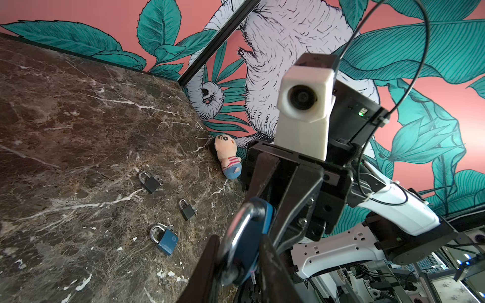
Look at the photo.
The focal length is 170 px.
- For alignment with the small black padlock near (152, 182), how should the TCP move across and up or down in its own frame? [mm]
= 199 to the left / 168 down
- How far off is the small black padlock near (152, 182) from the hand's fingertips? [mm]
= 375
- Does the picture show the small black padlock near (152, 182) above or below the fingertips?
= above
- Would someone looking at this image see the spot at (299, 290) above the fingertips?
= no
